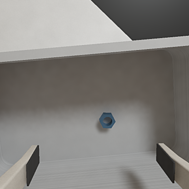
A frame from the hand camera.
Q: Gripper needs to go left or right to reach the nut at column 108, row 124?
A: Right, no doubt.
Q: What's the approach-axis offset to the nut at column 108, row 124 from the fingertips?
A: 2.7in more.
